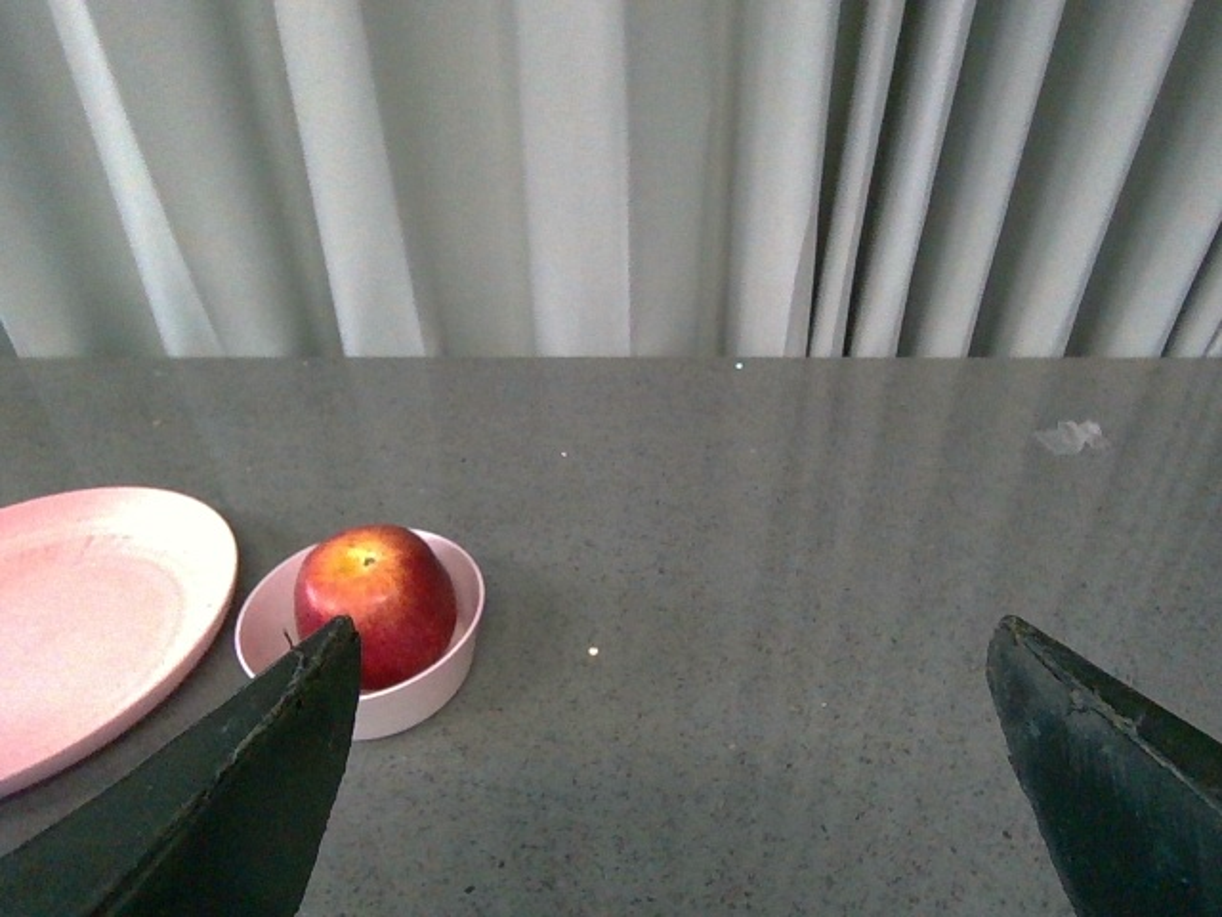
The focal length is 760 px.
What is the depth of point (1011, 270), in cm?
67.2
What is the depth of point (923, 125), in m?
0.571
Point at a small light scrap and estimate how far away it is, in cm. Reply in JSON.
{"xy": [1074, 438], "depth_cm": 60.0}
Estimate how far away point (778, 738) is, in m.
0.363
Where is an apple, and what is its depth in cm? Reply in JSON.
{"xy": [377, 600], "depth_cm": 34.4}
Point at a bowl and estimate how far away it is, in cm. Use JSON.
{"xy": [434, 692], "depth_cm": 36.1}
